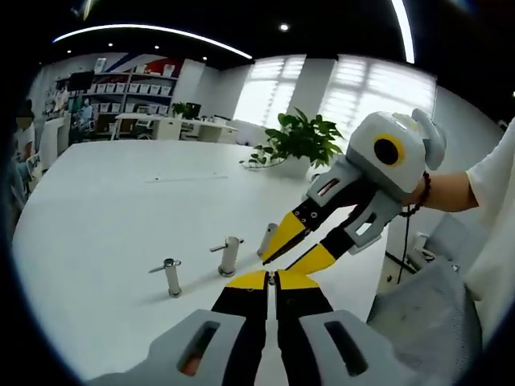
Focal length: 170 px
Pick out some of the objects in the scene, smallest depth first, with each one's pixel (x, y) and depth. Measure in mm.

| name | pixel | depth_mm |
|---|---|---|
| metal cylinder with pin | [170, 264] | 146 |
| metal cylinder with pin | [227, 268] | 228 |
| metal cylinder with pin | [271, 228] | 273 |
| green potted plant | [302, 142] | 787 |
| white window blind | [357, 88] | 1997 |
| white desk | [167, 127] | 2352 |
| green potted plant | [179, 109] | 2670 |
| black monitor | [194, 108] | 3063 |
| white window blind | [267, 92] | 3286 |

